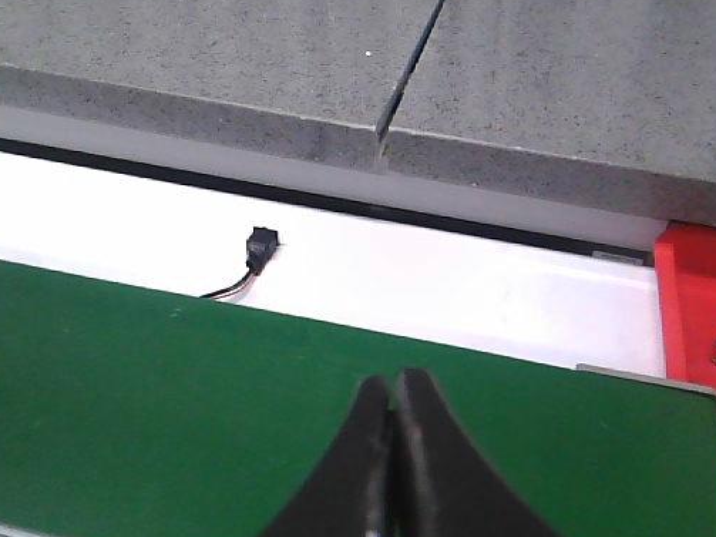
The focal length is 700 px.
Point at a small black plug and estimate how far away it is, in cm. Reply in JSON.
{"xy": [265, 240], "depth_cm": 53.7}
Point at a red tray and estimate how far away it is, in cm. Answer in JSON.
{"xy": [703, 264], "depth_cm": 53.1}
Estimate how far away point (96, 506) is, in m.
0.32
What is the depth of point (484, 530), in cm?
7.0
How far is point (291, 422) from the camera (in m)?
0.35
